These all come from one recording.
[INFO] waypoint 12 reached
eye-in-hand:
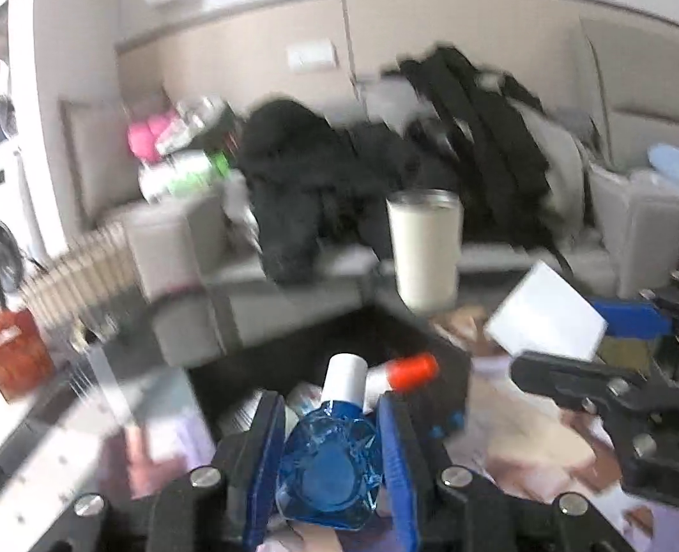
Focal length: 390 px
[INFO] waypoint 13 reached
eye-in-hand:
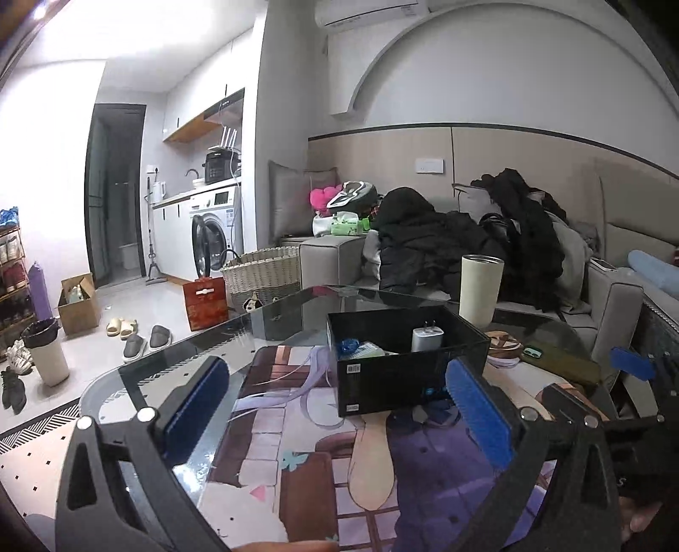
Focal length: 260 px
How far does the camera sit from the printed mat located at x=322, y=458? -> The camera is 7.8 in from the printed mat located at x=322, y=458.
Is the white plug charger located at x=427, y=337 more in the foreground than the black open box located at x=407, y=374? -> no
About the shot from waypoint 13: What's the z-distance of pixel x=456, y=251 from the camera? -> Approximately 37.8 in.
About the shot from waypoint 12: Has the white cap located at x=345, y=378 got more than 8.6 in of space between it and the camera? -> no
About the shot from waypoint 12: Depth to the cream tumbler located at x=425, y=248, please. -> Roughly 17.2 in from the viewpoint.
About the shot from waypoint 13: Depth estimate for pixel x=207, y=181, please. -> 68.6 in.
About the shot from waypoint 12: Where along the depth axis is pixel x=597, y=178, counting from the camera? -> Maybe 33.5 in.
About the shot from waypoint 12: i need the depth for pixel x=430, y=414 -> Maybe 10.3 in.
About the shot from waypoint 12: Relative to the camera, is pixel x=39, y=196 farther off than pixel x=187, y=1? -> no
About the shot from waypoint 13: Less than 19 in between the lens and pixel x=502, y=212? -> no
